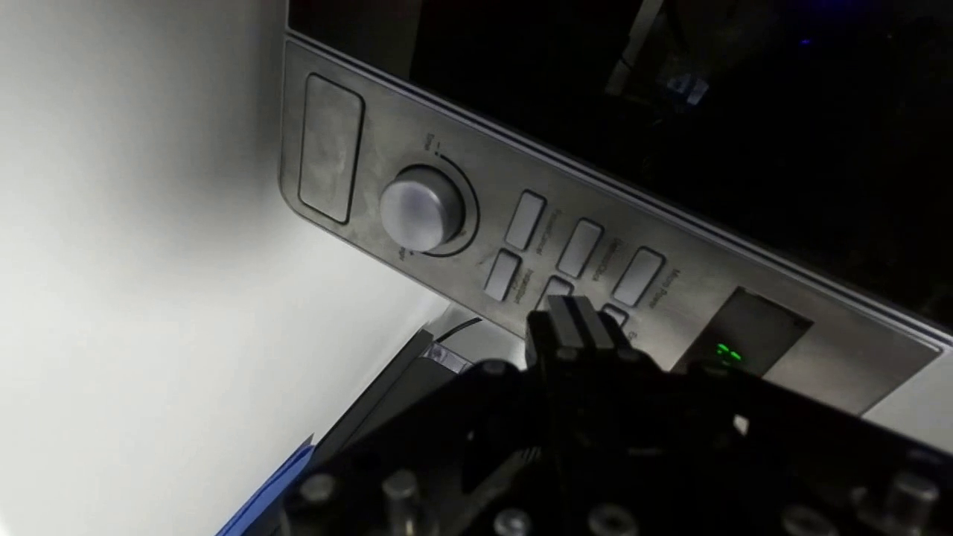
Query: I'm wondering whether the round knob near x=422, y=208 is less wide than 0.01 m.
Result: No
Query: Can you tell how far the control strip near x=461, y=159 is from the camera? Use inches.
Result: Roughly 7.4 in.
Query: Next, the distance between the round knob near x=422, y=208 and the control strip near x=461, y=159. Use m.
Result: Around 0.022 m, point to point.
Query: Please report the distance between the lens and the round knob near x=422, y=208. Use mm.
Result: Roughly 192 mm from the viewpoint.
